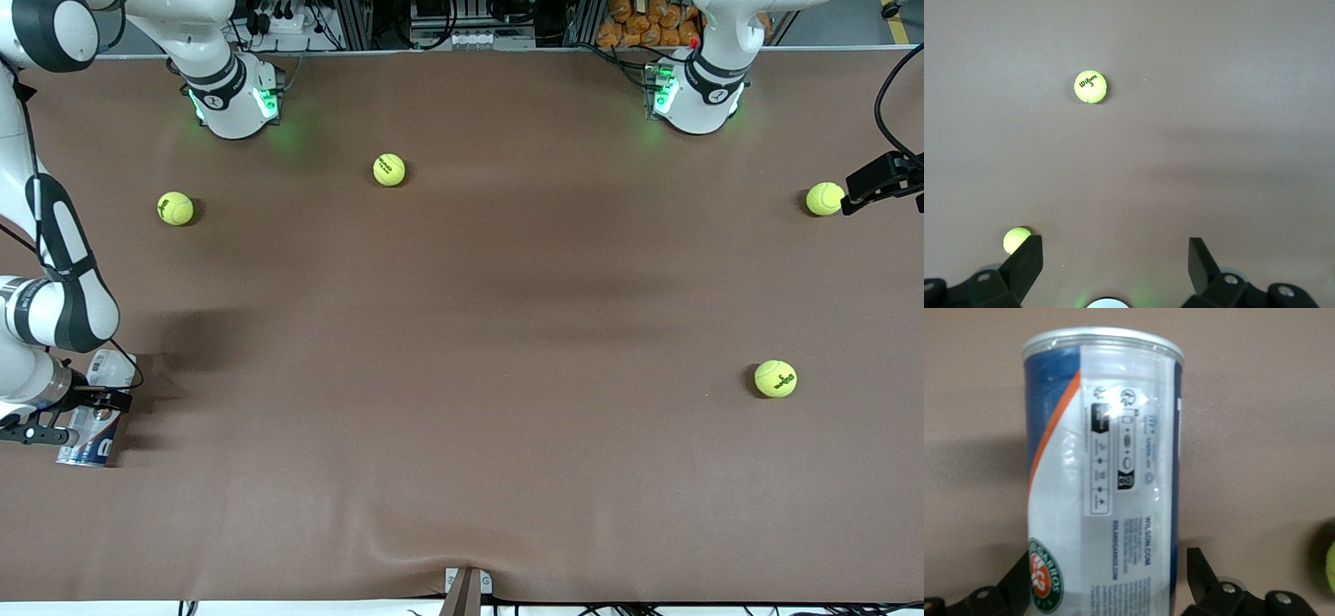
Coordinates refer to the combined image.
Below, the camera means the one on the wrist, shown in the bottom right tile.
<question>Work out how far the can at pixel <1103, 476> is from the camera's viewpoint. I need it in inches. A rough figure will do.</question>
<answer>~4 inches</answer>
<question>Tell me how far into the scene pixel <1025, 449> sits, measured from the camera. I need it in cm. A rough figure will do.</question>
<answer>~16 centimetres</answer>
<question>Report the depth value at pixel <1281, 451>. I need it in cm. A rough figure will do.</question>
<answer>~17 centimetres</answer>
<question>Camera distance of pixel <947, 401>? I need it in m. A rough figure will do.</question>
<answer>~0.15 metres</answer>
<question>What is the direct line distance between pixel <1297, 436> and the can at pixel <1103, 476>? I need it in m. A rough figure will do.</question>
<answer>~0.15 metres</answer>
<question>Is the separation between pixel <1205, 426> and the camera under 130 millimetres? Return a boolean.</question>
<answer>false</answer>
